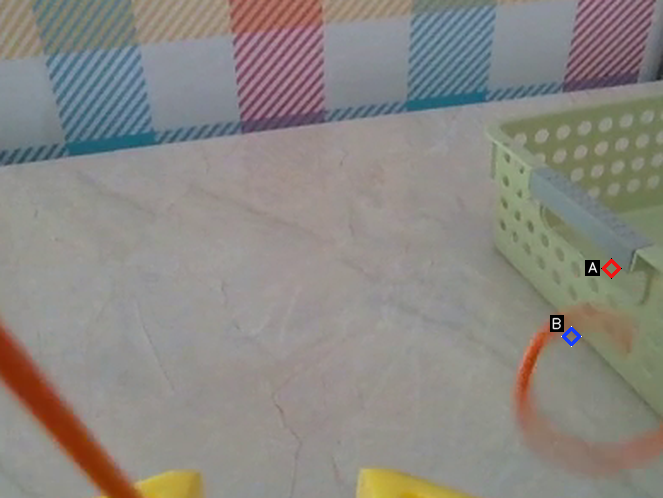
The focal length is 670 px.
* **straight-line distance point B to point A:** 2.1 inches.
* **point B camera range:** 14.6 inches.
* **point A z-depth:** 13.2 inches.
